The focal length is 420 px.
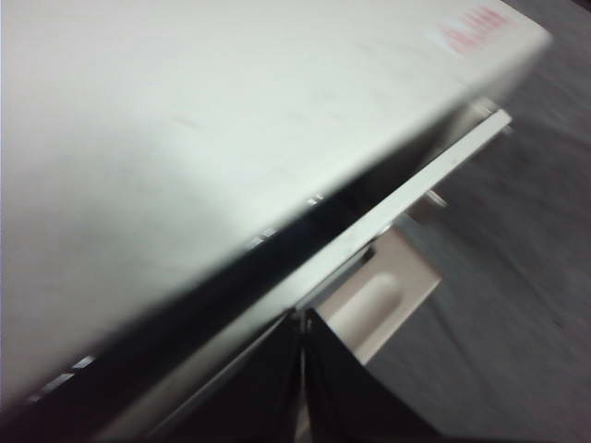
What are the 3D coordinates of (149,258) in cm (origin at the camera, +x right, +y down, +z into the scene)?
(-4.0, 1.0, 11.1)

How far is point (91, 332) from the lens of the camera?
0.100 metres

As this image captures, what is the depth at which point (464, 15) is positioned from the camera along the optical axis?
0.627 feet

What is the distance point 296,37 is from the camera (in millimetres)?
164

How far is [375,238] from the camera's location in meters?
0.150

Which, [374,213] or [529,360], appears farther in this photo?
[529,360]

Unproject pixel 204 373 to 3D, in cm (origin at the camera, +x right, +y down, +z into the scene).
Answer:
(-2.7, 4.2, 11.6)

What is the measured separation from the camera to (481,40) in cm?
18.4

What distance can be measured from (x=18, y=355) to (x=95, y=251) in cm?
2.9

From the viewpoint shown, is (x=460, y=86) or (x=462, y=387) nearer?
(x=460, y=86)

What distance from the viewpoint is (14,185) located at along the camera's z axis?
11.4 centimetres

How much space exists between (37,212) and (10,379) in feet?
0.139

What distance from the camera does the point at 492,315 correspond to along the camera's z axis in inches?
13.65

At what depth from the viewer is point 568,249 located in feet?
1.296

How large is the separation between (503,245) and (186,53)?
1.099ft

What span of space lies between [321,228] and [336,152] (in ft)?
0.085

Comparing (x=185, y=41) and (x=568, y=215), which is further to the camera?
(x=568, y=215)
